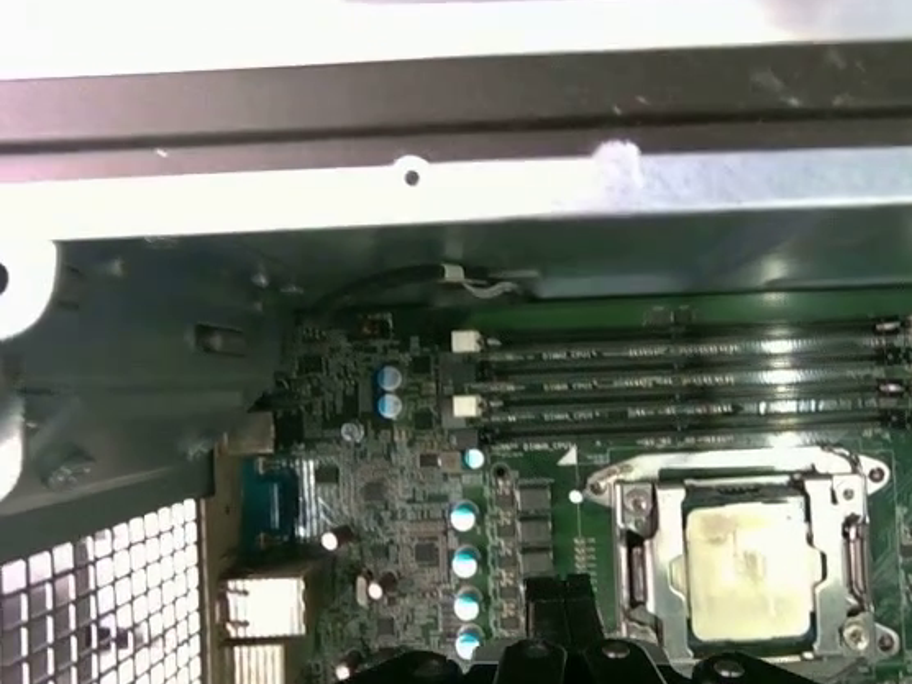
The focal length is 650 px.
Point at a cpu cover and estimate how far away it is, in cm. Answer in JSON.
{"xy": [722, 479], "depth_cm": 21.4}
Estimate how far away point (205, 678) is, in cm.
18.1
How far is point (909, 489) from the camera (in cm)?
21.8
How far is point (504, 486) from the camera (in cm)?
21.8
